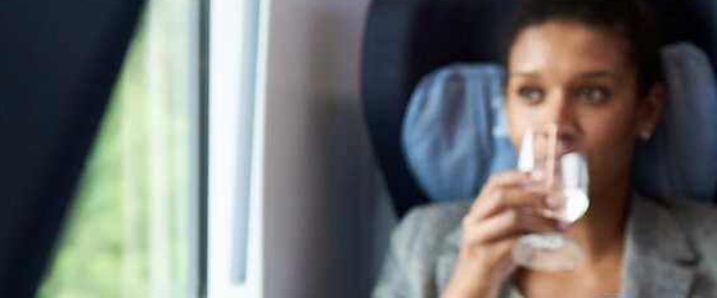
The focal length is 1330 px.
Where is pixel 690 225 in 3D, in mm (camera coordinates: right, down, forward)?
(533, 123, 2120)

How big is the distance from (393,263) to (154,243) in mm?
404

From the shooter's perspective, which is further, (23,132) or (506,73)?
(506,73)

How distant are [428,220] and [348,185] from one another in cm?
42

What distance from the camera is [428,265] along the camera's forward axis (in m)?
2.18

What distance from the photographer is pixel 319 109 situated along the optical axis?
2514 mm

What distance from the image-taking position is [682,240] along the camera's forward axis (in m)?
2.10

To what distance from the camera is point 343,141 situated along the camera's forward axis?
2.60m

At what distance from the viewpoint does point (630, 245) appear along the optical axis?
83.5 inches

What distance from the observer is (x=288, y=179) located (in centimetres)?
238

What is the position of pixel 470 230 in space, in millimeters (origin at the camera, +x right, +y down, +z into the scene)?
(167, 121, 1972)

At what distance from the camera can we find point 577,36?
2.15 metres

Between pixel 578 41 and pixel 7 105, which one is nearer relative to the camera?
pixel 7 105

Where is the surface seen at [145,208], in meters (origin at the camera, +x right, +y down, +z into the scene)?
(-0.35, 0.10, 2.20)

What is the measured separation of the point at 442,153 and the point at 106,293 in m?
0.61

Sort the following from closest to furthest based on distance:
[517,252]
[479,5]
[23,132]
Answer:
[23,132], [517,252], [479,5]

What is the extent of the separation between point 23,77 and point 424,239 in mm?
1907

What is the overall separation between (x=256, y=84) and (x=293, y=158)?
0.58ft

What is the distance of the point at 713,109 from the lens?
2.15 m

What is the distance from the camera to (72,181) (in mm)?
316

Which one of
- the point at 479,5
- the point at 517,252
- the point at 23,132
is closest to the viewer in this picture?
the point at 23,132

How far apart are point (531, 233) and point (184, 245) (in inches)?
25.0

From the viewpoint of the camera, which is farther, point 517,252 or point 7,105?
point 517,252
